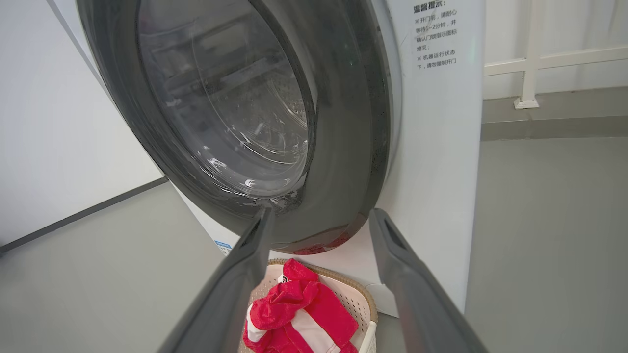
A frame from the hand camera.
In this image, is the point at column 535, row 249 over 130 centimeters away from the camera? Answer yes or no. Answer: no
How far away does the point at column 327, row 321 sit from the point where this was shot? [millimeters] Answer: 442 millimeters
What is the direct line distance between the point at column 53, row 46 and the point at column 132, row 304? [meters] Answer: 1.456 meters
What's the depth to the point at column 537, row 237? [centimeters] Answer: 56.3 centimeters
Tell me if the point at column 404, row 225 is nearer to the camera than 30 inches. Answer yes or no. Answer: yes
